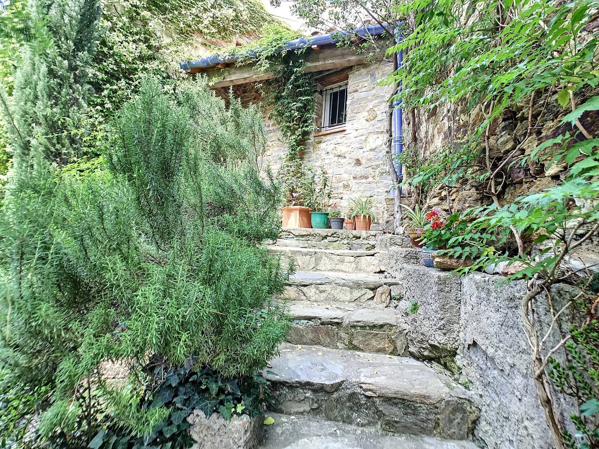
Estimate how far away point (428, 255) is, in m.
1.806
